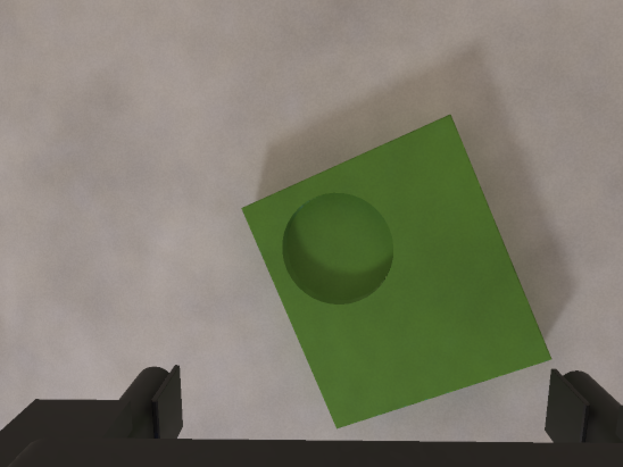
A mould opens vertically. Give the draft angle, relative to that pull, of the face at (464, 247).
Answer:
90 degrees
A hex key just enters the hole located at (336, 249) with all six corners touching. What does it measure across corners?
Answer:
4.0 centimeters
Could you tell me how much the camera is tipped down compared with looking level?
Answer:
76 degrees
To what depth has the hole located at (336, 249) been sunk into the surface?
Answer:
0.7 centimeters
